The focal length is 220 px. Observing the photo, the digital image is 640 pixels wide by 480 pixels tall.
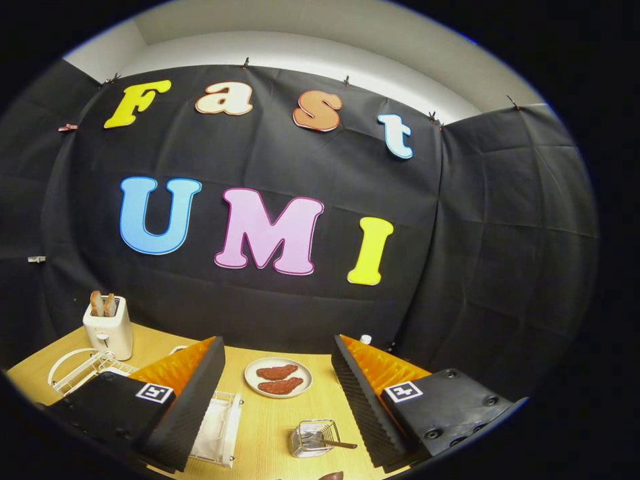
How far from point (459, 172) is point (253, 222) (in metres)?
0.984

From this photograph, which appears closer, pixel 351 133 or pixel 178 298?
pixel 178 298

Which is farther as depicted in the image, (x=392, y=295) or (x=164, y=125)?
(x=392, y=295)

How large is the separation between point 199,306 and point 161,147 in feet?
2.193

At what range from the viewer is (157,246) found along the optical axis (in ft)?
1.938

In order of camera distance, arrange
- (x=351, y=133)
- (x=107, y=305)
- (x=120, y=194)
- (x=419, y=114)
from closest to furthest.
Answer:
(x=107, y=305)
(x=120, y=194)
(x=351, y=133)
(x=419, y=114)

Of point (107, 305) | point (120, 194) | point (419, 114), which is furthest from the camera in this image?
point (419, 114)

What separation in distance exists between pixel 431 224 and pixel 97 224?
1393 millimetres

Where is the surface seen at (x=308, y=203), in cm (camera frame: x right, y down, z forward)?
(-3.6, -14.0, 73.8)

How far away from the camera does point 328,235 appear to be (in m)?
0.768

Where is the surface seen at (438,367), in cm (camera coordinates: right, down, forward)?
(56.1, 61.7, 71.2)

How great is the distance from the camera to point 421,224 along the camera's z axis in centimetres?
90.4

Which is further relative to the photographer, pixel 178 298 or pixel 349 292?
pixel 349 292

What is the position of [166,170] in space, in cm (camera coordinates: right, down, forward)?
(-50.4, -28.1, 58.0)

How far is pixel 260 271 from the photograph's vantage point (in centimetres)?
70.3

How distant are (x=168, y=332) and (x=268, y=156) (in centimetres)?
82.5

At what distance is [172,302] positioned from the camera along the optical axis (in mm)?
617

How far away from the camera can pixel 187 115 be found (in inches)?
22.87

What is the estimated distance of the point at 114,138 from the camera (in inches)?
19.02

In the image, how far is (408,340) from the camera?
907 mm

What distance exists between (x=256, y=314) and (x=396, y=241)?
624 millimetres

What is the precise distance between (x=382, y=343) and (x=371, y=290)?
0.324 m

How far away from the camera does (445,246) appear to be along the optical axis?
2.950 ft
